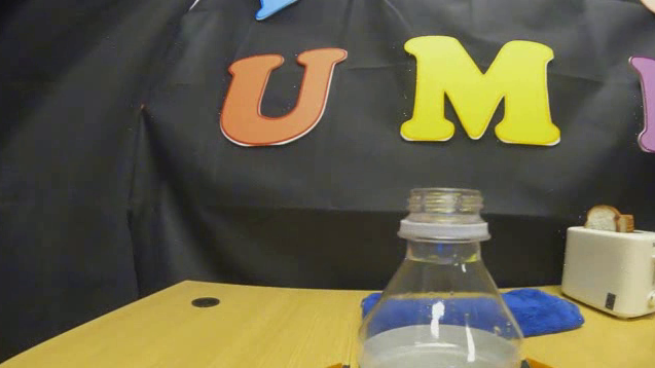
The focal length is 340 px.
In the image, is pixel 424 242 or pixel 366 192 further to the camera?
pixel 366 192

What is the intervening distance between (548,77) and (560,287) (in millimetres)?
511

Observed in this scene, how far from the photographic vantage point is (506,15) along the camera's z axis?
0.602 metres

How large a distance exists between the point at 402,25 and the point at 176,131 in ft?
1.961

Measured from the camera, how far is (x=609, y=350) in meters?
0.229

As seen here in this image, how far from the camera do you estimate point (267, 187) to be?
687mm

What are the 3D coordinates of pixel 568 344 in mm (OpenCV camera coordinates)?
(282, 219, 272)

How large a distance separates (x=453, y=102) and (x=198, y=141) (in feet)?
1.886

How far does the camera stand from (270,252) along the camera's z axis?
676 millimetres

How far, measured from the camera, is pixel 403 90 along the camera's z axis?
2.121 ft

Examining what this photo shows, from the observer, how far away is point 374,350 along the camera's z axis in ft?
0.302

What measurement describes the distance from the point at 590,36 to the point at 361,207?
2.350 ft

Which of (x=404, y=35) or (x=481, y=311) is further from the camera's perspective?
(x=404, y=35)

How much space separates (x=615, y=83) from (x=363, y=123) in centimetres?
58.2

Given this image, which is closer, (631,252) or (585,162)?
(631,252)

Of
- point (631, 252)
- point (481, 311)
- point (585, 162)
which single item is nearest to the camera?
point (481, 311)

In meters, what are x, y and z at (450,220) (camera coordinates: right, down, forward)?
(0.036, 0.012, 0.090)

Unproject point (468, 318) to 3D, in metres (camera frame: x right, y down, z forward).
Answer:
(0.041, 0.046, 0.084)

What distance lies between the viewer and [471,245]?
9.1 centimetres

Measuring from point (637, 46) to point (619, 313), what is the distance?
747 mm

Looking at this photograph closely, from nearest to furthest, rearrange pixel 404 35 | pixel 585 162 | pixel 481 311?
pixel 481 311 → pixel 585 162 → pixel 404 35

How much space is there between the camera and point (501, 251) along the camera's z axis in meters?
0.549

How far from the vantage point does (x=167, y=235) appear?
0.753 m
